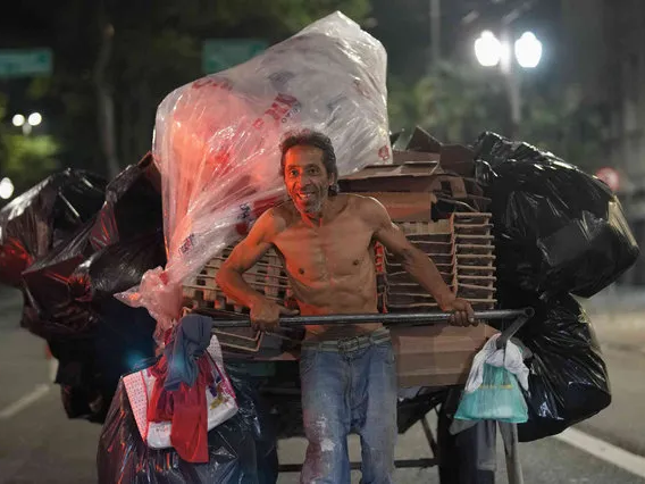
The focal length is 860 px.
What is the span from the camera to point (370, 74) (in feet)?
13.7

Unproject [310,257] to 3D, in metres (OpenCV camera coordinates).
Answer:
(-0.05, 0.06, 3.38)

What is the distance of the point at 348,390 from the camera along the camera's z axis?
3.39m

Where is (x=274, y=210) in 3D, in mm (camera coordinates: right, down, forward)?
(-190, -123, 3390)

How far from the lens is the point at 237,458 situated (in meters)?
3.12

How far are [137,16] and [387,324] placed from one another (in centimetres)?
2315

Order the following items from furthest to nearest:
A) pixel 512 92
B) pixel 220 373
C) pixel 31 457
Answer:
1. pixel 512 92
2. pixel 31 457
3. pixel 220 373

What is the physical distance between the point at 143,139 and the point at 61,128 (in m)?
9.79

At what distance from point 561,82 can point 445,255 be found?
28782 mm

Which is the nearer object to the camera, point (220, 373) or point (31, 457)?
point (220, 373)

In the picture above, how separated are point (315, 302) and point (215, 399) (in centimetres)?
58

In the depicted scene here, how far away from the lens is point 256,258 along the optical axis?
3307mm

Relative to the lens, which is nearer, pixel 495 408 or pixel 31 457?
pixel 495 408

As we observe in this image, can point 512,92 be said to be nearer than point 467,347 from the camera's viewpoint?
No

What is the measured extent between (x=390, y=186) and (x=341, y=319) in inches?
35.9

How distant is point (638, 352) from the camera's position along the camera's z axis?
12.5 m

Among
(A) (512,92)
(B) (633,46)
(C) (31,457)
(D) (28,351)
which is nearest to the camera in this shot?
(C) (31,457)

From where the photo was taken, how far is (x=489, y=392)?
332 centimetres

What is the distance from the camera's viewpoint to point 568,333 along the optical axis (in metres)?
4.02

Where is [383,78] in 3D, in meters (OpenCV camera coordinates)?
(0.30, -0.81, 4.29)

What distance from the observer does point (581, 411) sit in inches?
158

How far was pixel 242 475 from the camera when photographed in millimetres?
3131

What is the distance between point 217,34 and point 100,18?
3.32m
